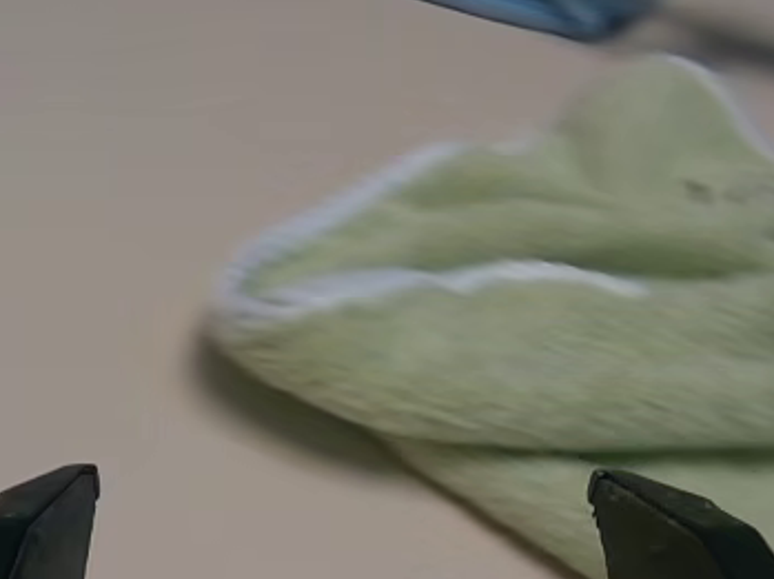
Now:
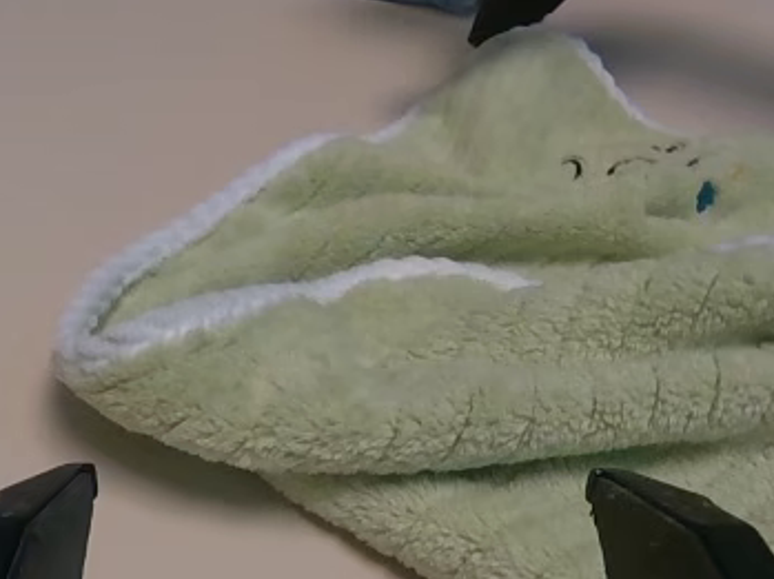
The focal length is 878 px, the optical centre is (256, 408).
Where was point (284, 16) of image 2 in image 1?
[415, 33]
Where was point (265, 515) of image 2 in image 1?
[391, 480]
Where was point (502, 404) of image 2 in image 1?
[630, 393]
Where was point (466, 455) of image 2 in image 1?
[595, 438]
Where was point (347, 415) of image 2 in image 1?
[483, 389]
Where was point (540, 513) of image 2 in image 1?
hidden
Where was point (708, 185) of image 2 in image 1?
out of view
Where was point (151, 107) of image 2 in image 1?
[289, 107]
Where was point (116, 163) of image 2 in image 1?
[255, 154]
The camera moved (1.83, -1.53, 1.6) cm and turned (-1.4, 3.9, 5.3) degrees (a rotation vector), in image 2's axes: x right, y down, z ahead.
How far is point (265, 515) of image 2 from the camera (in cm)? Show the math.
Same point in image 1: (391, 480)
Lens distortion: small
With the camera's turn undone = (391, 480) rotated by (1.4, -3.9, -5.3) degrees = (335, 448)
Parallax in x = 335 − 265 = 70 px
Pixels from centre = 335 − 256 = 79 px
Depth = (focal length × move right − pixels from centre × move ahead) ÷ parallax = (878 × 1.83 − 79 × 1.6) ÷ 70 = (1606.74 − 126.4) ÷ 70 = 1480.34 ÷ 70 = 21.1 cm
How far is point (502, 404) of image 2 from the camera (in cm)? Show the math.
Same point in image 1: (630, 393)
Lens distortion: small
With the camera's turn undone = (630, 393) rotated by (1.4, -3.9, -5.3) degrees = (558, 341)
Parallax in y = 341 − 404 = -63 px
Pixels from centre = 341 − 408 = -67 px
Depth = (focal length × move down − pixels from centre × move ahead) ÷ parallax = (878 × (-1.53) − (-67) × 1.6) ÷ (-63) = (-1343.34 − (-107.2)) ÷ (-63) = -1236.14 ÷ (-63) = 19.6 cm
